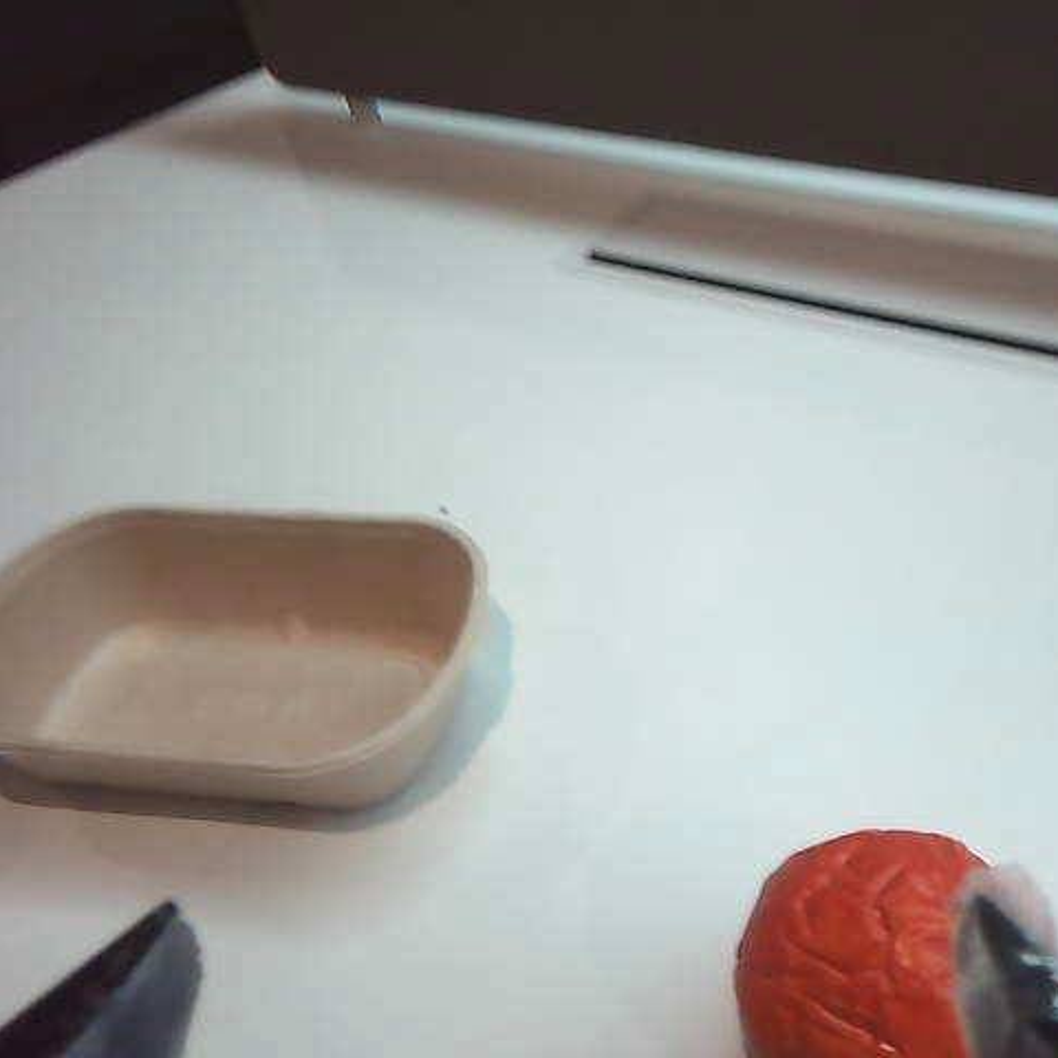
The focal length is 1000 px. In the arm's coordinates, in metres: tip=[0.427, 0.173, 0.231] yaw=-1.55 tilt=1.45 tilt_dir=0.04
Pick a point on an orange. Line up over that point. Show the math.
Orange: at (865, 948)
Where the gripper would land: below the picture
Offset right in the picture ~ 0.038 m
Offset up in the picture ~ 0.063 m
Picture right, in the arm's axes = (cos(yaw), sin(yaw)) = (cos(-1.55), sin(-1.55)) = (0.021, -1.000)
Picture up, in the arm's axes = (-sin(yaw), cos(yaw)) = (1.000, 0.021)
Move = offset right * picture right + offset up * picture up = 0.038 * (0.021, -1.000) + 0.063 * (1.000, 0.021) = (0.064, -0.037) m
New position = tip + move = (0.427, 0.173) + (0.064, -0.037) = (0.491, 0.136) m
Distance to move = sqrt(0.064**2 + (-0.037)**2) = 0.074 m
Already lined up (within 0.02 m)? 0.074 >= 0.02, so no
